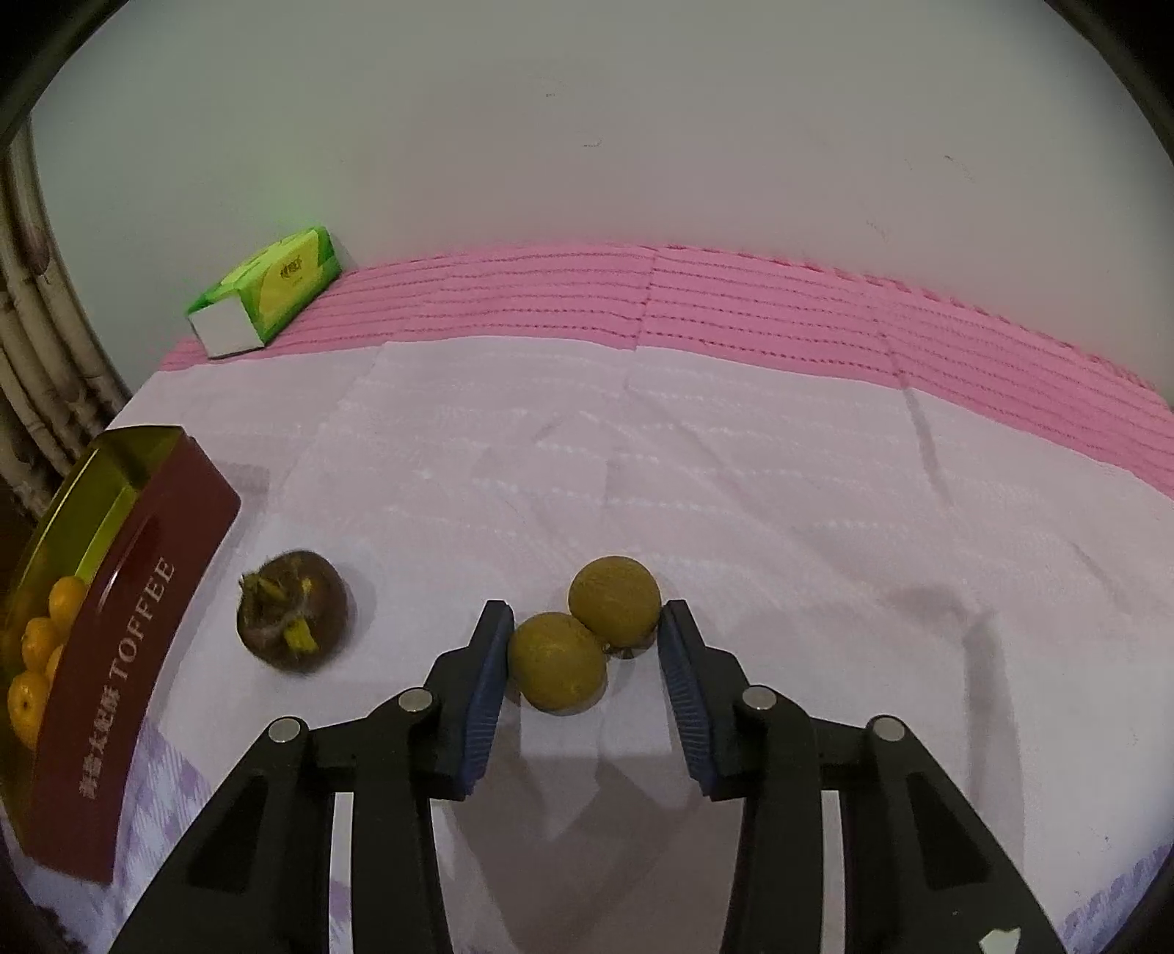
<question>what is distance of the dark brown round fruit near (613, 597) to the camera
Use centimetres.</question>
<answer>About 11.5 centimetres</answer>
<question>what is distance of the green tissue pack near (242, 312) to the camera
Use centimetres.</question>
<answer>About 26.0 centimetres</answer>
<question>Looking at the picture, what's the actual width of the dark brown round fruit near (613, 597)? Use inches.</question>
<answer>About 1.0 inches</answer>
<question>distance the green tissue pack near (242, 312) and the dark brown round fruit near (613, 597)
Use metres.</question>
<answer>About 0.363 metres</answer>
